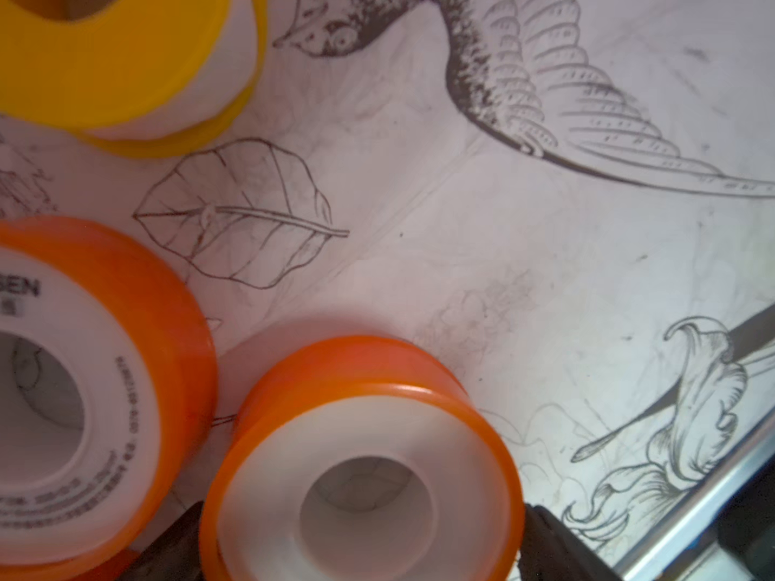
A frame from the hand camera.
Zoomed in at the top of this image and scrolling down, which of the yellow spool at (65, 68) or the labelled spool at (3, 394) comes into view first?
the yellow spool
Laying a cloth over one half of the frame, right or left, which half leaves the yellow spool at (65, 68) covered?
left
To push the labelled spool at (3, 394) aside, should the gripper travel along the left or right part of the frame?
left
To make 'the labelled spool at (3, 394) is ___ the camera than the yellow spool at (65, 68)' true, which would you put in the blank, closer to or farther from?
farther from
